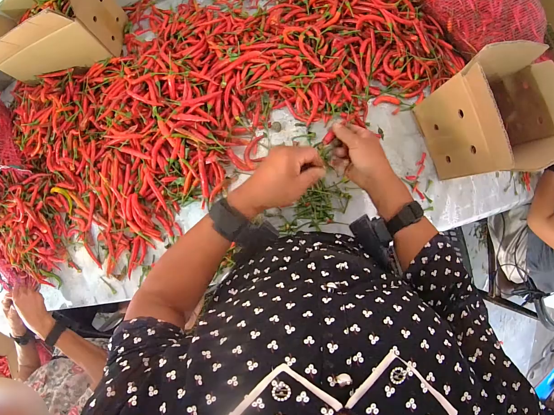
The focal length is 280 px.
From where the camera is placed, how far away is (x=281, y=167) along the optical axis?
0.345m

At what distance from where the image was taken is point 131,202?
0.431 metres

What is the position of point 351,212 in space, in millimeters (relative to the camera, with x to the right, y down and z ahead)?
(131, 8, 476)

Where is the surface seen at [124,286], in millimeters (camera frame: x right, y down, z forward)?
(-289, 149, 459)

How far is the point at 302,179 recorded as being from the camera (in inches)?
14.15

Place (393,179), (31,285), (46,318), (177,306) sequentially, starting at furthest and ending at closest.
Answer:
(31,285), (46,318), (393,179), (177,306)

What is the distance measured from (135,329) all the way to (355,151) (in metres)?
0.353

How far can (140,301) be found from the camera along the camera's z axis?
295mm

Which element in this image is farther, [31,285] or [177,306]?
[31,285]

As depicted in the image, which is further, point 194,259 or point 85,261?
point 85,261

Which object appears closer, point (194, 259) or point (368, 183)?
point (194, 259)

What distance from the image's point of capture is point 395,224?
0.347m

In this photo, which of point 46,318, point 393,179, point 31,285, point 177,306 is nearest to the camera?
point 177,306

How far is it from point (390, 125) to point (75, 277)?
0.714 metres

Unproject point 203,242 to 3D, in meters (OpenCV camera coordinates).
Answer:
(-0.089, 0.043, 0.331)

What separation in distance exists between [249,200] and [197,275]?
0.114 m

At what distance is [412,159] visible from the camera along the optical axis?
492 millimetres

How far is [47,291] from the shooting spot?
453mm

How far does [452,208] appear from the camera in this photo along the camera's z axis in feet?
1.612

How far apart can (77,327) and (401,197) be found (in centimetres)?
68.8

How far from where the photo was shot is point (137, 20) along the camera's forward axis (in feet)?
1.520

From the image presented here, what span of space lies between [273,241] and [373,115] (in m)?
0.316

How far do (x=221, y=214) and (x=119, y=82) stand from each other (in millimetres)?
349
